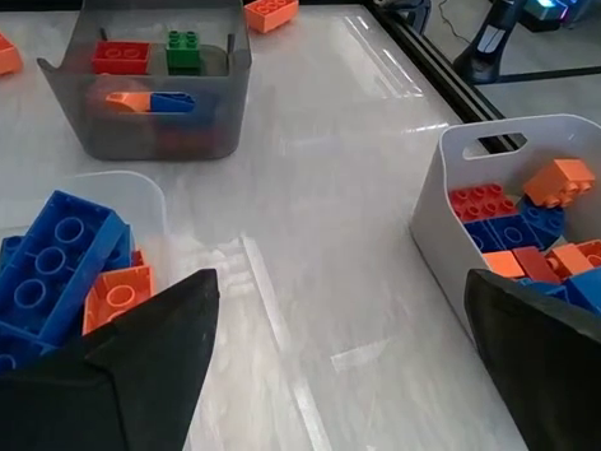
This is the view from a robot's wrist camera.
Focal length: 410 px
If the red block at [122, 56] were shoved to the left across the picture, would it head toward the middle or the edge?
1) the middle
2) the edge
2) the edge

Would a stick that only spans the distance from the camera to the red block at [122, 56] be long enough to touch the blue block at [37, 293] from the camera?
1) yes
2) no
1) yes

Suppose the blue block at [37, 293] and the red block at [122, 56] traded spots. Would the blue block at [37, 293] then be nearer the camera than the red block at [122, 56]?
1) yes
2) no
2) no

